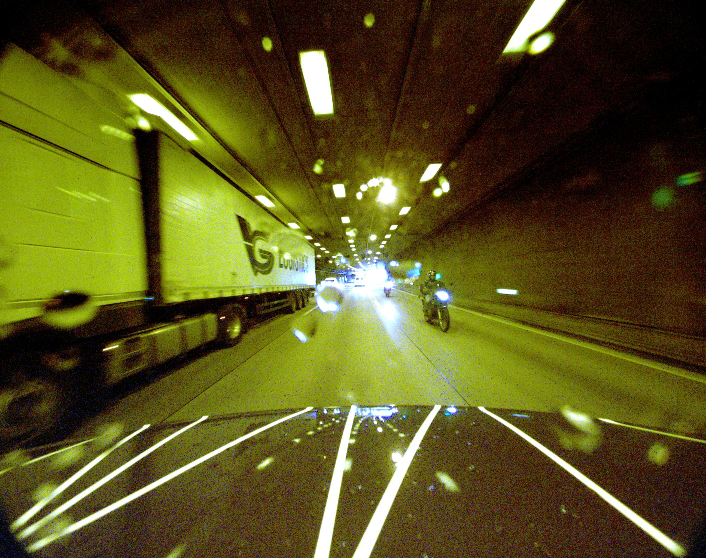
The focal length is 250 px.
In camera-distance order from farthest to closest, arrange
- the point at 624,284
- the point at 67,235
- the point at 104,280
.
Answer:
the point at 624,284 > the point at 104,280 > the point at 67,235

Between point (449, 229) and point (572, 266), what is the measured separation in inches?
383

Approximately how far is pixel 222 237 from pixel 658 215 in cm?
912

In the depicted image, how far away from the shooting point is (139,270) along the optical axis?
132 inches

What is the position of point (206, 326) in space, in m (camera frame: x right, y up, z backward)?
(-2.95, -0.89, -4.95)

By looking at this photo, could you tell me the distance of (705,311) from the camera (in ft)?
14.7

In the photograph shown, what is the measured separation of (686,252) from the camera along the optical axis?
467cm

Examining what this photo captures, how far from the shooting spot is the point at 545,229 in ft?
26.7

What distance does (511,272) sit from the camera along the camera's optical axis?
10.1 m

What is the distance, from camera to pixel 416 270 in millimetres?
27465

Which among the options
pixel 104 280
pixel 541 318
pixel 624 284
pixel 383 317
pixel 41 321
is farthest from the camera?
pixel 383 317

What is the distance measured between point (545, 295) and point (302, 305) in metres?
10.7

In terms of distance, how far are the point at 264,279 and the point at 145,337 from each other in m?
4.23

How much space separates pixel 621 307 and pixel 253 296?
30.3ft

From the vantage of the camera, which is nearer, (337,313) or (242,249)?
(242,249)

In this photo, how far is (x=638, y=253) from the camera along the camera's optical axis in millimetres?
5463

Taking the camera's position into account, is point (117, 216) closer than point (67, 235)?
No

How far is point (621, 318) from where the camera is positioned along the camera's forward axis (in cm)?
593

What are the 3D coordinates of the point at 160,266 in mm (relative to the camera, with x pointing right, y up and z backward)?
(-2958, 235, -3774)

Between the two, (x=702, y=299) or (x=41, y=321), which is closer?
(x=41, y=321)

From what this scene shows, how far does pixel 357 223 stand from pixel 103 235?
1344 centimetres

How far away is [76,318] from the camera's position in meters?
2.58

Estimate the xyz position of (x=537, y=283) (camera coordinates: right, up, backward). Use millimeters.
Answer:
(6387, -49, -8654)
